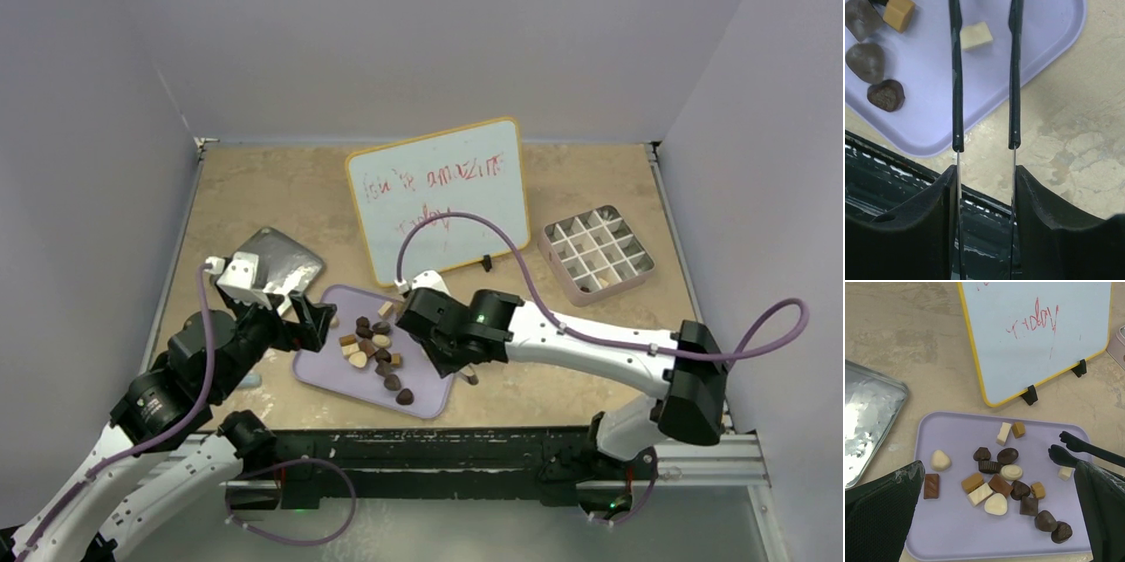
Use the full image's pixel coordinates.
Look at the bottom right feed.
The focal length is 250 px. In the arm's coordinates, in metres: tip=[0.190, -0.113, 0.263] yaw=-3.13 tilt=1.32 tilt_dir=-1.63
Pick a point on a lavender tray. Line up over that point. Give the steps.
Lavender tray: at (948, 533)
Going straight down, the gripper lands at: (965, 518)
Error right in the picture ≈ -0.021 m
Error up in the picture ≈ -0.020 m
Picture right, in the arm's axes = (cos(yaw), sin(yaw)) = (cos(-3.13), sin(-3.13)) = (-1.000, -0.012)
Picture up, in the arm's axes = (-sin(yaw), cos(yaw)) = (0.012, -1.000)
Move = error right * picture right + error up * picture up = -0.021 * (-1.000, -0.012) + (-0.020) * (0.012, -1.000) = (0.021, 0.020) m
Target = tip + move = (0.190, -0.113) + (0.021, 0.020) = (0.211, -0.093) m
Length of the move = sqrt(0.021^2 + 0.020^2) = 0.029 m
Lined up before the move (within 0.02 m)? 0.029 >= 0.02, so no
